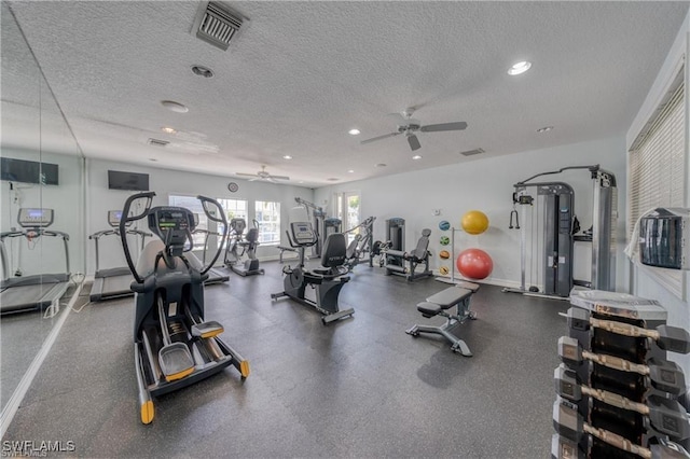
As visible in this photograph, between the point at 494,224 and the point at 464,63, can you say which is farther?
the point at 494,224

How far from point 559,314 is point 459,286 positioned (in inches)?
64.7

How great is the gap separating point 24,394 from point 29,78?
260cm

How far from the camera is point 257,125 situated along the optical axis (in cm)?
343

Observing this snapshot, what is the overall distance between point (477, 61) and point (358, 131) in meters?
1.84

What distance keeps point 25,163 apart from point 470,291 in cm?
488

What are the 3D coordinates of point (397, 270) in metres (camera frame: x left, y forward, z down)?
(-1.31, 6.23, 1.04)

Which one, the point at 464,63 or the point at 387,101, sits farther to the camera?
the point at 387,101

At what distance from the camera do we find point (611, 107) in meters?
2.89

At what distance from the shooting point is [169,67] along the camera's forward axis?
84.0 inches

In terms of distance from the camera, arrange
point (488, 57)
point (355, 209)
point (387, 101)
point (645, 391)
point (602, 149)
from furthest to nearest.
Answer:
point (355, 209), point (602, 149), point (387, 101), point (488, 57), point (645, 391)

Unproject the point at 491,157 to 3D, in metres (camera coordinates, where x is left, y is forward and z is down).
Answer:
(-3.05, 5.21, -1.50)

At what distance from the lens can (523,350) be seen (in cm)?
263

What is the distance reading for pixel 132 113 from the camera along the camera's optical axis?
308 centimetres

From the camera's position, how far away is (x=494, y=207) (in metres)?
5.24

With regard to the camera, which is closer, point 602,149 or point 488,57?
point 488,57

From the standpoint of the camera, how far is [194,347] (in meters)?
2.38

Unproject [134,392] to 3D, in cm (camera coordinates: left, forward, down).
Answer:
(170, 201, 132)

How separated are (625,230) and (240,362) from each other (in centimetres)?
557

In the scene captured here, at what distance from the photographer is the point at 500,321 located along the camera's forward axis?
338 cm

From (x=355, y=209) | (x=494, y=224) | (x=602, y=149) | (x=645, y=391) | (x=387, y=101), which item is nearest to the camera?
(x=645, y=391)

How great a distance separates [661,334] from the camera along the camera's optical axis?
39.1 inches

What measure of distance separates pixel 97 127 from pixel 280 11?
3.73m
